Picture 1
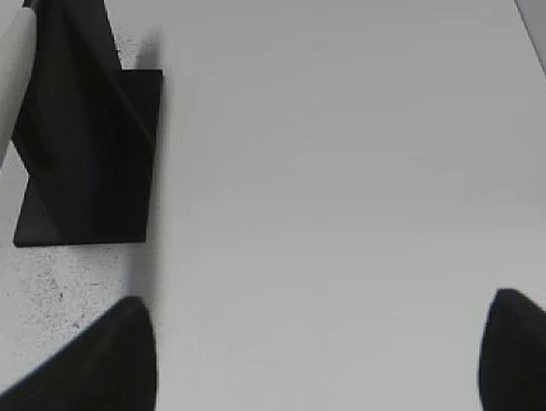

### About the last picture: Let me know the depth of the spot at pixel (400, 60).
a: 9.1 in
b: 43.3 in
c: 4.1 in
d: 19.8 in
d

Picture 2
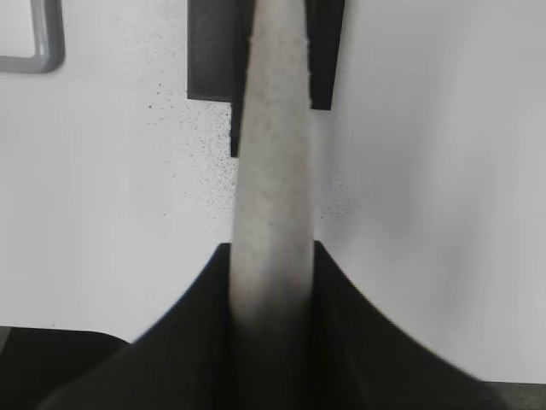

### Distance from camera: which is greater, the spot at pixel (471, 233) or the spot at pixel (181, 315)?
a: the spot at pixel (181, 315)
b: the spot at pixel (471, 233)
b

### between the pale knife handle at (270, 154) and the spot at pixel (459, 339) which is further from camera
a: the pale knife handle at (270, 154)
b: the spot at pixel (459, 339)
b

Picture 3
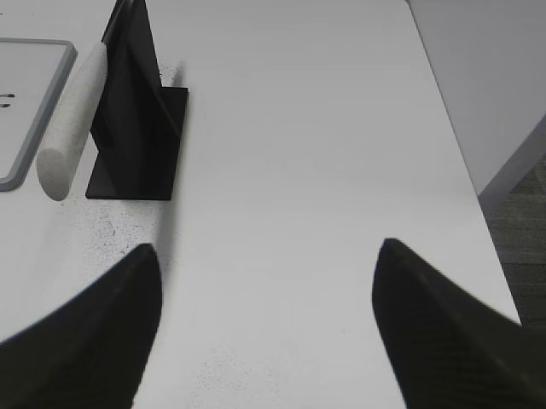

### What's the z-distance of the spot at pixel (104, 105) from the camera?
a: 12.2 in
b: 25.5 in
a

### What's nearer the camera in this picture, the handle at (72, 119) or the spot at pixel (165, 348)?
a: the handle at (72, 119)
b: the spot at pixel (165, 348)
a

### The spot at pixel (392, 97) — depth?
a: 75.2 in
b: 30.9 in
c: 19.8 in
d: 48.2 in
c

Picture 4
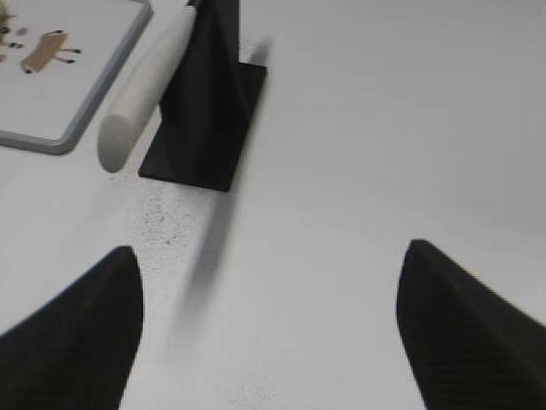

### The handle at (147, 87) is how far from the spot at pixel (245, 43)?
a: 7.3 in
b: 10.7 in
b

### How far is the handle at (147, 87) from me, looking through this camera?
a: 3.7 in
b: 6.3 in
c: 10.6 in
c

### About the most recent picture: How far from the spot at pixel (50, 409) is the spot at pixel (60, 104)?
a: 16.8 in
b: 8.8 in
a

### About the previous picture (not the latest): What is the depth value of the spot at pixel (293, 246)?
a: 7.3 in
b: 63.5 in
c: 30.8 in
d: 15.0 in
d

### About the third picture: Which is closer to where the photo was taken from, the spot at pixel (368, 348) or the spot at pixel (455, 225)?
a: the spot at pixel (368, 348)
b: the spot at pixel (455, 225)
a

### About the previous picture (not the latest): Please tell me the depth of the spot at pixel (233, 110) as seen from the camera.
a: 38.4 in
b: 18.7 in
b

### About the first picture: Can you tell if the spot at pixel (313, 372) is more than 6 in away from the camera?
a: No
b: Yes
b

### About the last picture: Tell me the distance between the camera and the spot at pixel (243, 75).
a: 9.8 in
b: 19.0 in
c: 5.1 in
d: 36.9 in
b

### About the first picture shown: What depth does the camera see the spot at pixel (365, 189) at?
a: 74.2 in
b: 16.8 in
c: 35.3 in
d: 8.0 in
b

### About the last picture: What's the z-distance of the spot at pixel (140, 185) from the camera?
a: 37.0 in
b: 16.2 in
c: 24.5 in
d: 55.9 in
b

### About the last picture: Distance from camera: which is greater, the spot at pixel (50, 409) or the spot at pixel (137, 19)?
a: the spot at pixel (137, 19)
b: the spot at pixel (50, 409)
a

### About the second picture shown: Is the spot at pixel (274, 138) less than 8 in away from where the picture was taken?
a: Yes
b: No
a

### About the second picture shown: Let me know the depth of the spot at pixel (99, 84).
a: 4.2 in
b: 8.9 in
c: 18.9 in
b

